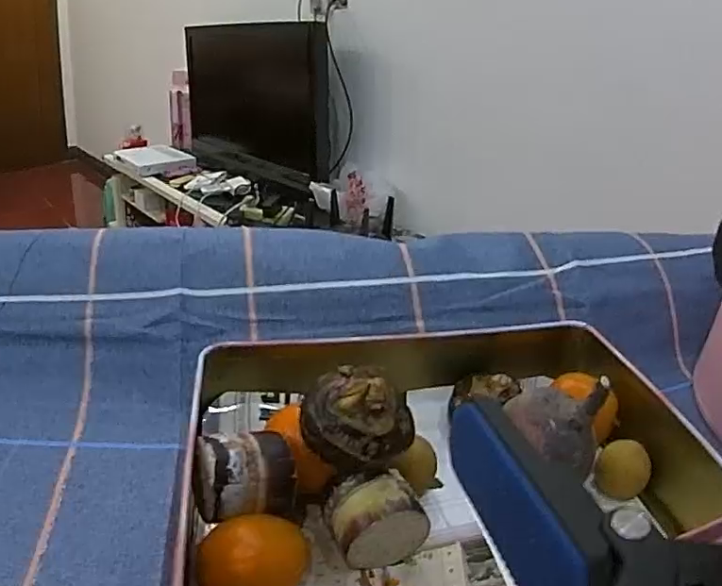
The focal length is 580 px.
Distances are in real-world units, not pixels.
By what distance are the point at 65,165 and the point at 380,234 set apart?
338.7 cm

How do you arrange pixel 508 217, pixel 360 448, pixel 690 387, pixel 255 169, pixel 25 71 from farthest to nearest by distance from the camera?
pixel 25 71, pixel 255 169, pixel 508 217, pixel 690 387, pixel 360 448

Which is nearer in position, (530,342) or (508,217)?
(530,342)

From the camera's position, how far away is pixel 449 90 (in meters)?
1.347

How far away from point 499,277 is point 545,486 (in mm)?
255

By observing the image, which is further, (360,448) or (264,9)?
(264,9)

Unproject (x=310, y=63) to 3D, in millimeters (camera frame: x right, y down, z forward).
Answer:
(-119, -616, 1475)

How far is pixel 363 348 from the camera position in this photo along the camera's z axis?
10.66 inches

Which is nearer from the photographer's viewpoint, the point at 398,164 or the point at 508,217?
the point at 508,217

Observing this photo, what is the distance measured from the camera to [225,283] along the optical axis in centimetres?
30.8

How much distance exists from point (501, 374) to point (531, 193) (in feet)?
3.488

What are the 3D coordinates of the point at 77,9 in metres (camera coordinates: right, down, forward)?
(-1.901, -1.993, 3.334)

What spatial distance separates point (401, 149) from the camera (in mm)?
1513

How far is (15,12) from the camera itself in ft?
10.718

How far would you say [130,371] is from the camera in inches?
11.04

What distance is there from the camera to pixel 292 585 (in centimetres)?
17.4

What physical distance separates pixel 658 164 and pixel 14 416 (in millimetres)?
1117

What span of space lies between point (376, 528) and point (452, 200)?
1.298 metres

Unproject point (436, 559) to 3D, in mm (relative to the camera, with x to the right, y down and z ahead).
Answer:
(34, 102, 208)

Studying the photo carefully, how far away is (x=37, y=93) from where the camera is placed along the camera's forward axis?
3.605m

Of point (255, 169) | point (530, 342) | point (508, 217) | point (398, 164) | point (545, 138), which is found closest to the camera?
point (530, 342)

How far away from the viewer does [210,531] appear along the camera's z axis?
17.8 cm

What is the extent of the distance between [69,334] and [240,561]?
0.176 metres
